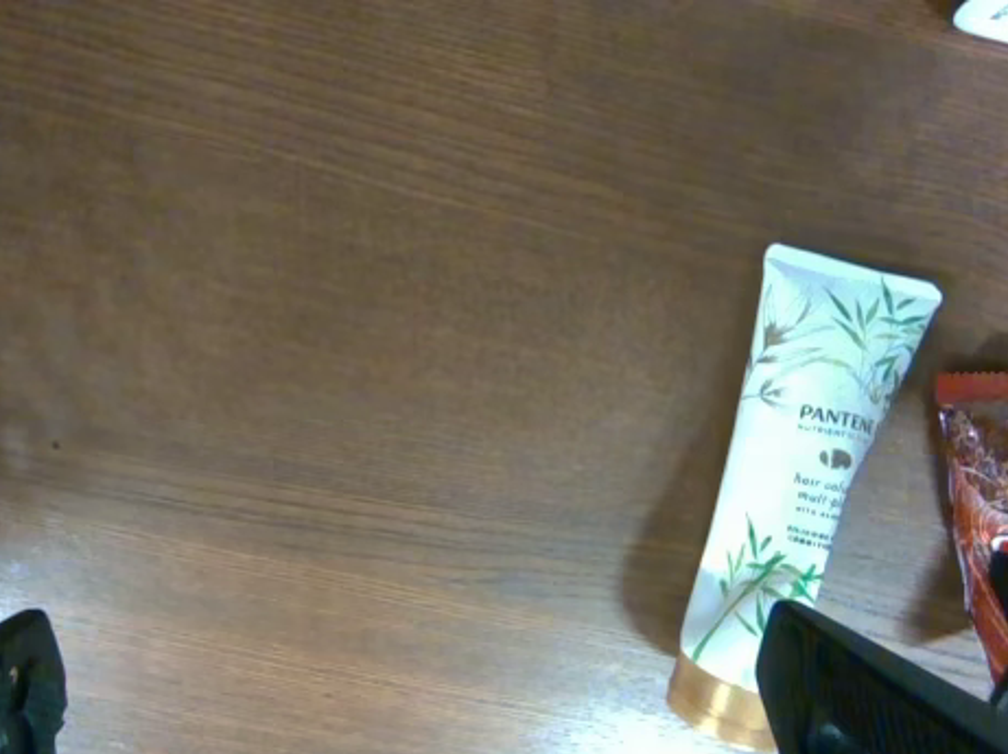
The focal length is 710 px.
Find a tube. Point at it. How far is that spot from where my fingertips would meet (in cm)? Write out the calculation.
Where the fingertips would meet: pixel (409, 646), depth ≈ 9.5 cm
Tube: pixel (842, 313), depth ≈ 29.7 cm
Forward = object depth − fingertip depth = 29.7 − 9.5 = 20.2 cm
Right of the fingertips ≈ 18.0 cm
Down from the fingertips ≈ -6.8 cm
Distance = √(forward² + right² + down²) = √(20.2² + 18.0² + (-6.8)²) = 27.9 cm
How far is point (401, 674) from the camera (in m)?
0.354
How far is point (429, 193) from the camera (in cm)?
30.6
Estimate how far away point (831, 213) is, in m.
0.308
